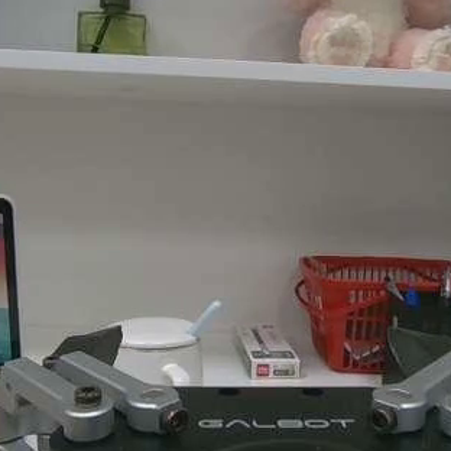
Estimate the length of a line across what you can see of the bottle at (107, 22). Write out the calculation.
True size: about 9.0 cm
Edges: (79, 21), (147, 24)
Size in pixels = sqrt((147 - 79)^2 + (24 - 21)^2) = 68 px
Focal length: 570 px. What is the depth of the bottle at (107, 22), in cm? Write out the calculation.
Depth = focal length * true size / size in pixels = 570 * 9.0 / 68 = 75.4 cm
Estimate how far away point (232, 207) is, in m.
0.812
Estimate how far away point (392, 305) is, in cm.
61.9
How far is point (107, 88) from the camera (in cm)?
67.7
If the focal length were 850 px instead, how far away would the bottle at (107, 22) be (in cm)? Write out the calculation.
Depth = focal length * true size / size in pixels = 850 * 9.0 / 68 = 112.5 cm
